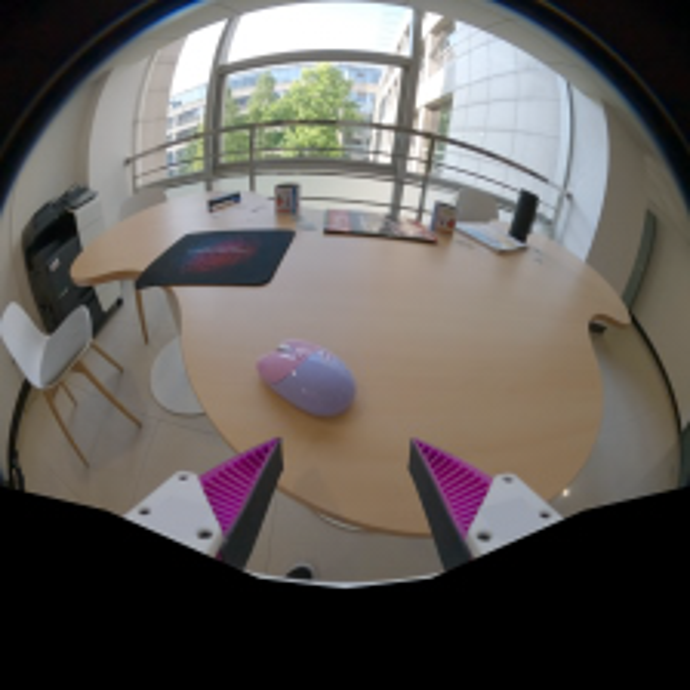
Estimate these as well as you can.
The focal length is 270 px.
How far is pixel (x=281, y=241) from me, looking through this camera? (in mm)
About 519 mm.

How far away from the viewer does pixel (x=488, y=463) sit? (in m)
About 0.208 m.

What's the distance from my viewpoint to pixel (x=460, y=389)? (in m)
About 0.274 m.

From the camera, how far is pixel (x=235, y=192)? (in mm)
About 805 mm.

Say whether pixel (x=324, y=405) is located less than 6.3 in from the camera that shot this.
No.

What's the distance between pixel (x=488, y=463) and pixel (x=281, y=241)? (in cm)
About 52.1 cm.

